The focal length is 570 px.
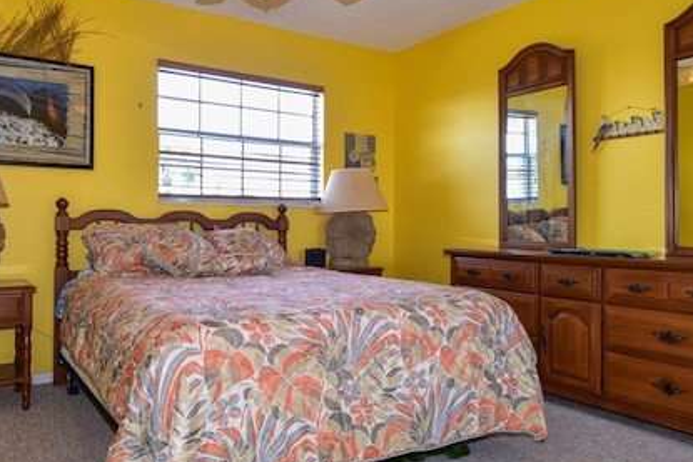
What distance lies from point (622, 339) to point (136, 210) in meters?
3.06

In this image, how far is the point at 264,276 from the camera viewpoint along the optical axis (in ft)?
11.1

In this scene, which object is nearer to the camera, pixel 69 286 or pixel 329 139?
pixel 69 286

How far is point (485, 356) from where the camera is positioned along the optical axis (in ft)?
7.91

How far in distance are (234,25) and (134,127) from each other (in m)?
1.12

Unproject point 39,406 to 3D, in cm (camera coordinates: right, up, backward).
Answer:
(-170, -97, -306)

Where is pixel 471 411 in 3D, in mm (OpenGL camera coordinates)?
(501, -728, -2358)

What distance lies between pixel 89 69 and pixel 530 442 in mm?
3405

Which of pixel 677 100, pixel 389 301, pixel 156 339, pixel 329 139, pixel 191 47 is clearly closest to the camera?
pixel 156 339

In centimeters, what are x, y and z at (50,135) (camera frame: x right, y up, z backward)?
(-189, 61, -353)

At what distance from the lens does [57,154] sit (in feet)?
11.7

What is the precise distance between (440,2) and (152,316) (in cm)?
311

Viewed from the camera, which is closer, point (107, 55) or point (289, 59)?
point (107, 55)

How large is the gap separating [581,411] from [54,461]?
2670mm

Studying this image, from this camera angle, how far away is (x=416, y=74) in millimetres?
4972

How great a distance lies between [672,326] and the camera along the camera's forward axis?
280 centimetres

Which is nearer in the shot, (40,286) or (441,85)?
(40,286)

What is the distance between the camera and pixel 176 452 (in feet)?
5.39

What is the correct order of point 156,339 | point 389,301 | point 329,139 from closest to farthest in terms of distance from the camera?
point 156,339
point 389,301
point 329,139

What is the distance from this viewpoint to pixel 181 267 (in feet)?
10.8

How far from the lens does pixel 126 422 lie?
5.64ft

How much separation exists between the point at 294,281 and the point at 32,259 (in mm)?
1759

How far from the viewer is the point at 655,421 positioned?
2.85m
